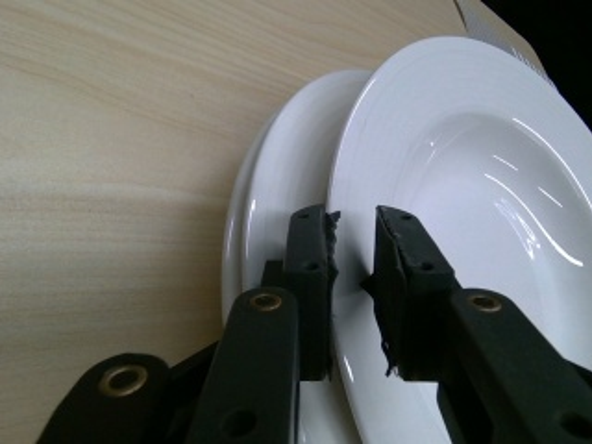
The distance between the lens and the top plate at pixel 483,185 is 199 mm.
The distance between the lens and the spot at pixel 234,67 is 188 mm.
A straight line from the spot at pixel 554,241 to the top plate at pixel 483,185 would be 52 mm long.
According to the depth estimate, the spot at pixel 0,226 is 109 mm from the camera.
